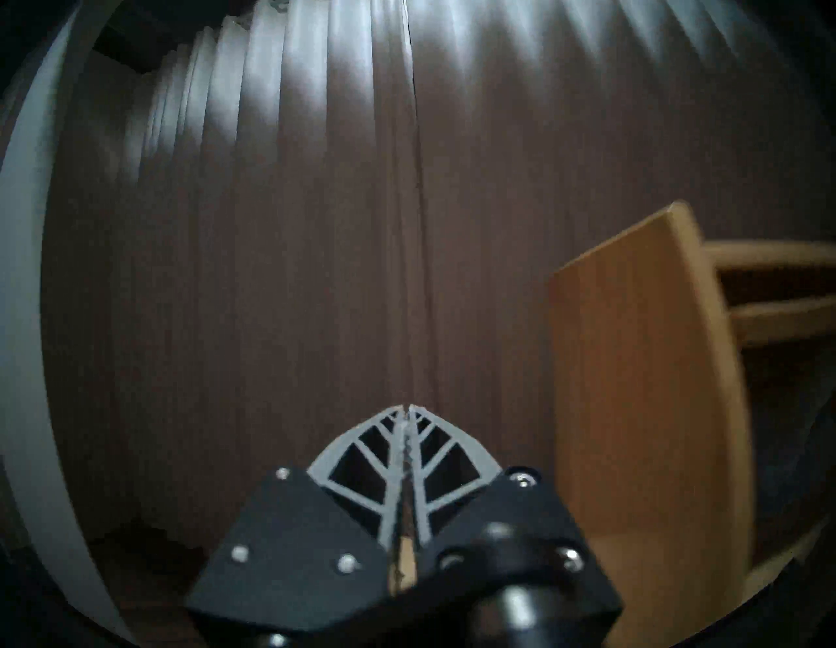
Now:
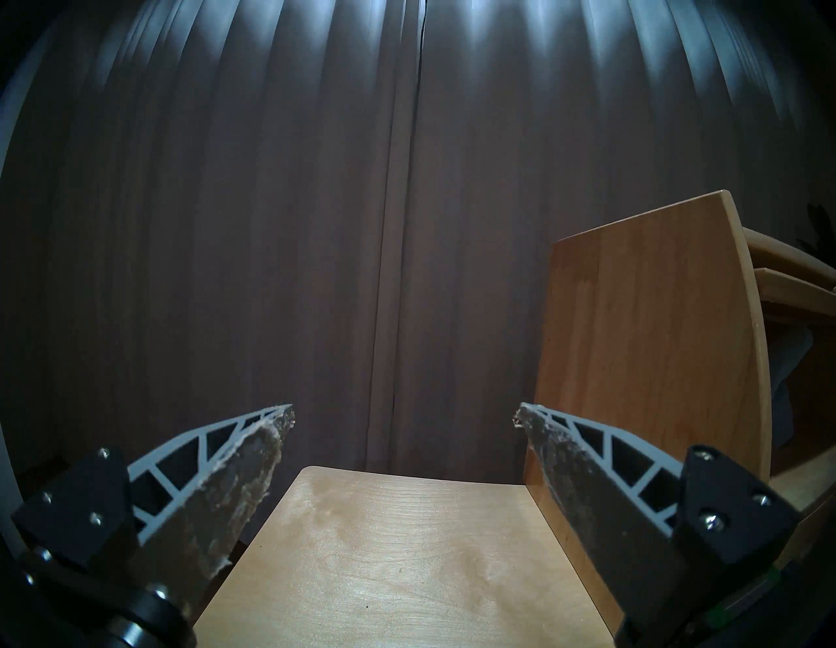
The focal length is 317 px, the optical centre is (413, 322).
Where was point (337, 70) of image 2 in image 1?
[339, 132]
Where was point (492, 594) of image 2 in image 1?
out of view
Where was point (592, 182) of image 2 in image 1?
[613, 184]
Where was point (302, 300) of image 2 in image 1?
[339, 353]
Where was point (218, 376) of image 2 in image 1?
[273, 431]
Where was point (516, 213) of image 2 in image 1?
[537, 232]
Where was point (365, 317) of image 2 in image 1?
[399, 361]
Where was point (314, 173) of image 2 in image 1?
[334, 232]
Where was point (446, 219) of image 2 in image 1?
[465, 253]
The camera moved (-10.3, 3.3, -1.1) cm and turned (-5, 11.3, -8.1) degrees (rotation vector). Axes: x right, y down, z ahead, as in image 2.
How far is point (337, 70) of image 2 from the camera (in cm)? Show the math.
Match in image 1: (339, 132)
Lens distortion: too large to triangulate
Estimated depth ~ 97.4 cm
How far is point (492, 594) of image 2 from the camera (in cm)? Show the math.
Match in image 1: out of view, so can't triangulate
Estimated depth ~ 28.4 cm
